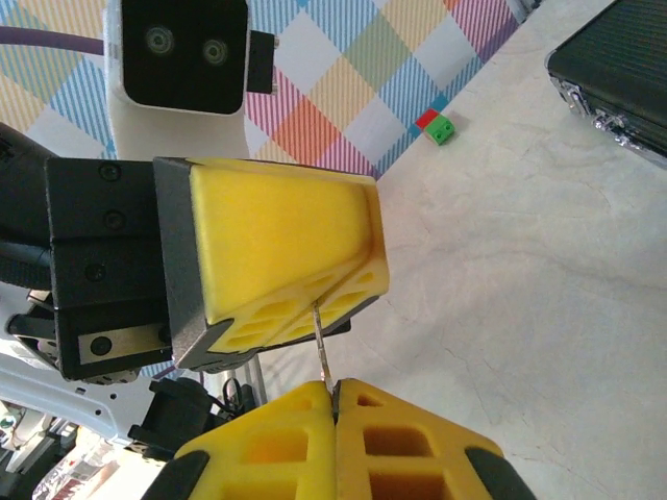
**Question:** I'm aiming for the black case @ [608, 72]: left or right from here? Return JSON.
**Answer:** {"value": "right"}

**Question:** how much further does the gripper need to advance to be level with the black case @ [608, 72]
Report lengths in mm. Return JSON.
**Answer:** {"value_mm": 309}

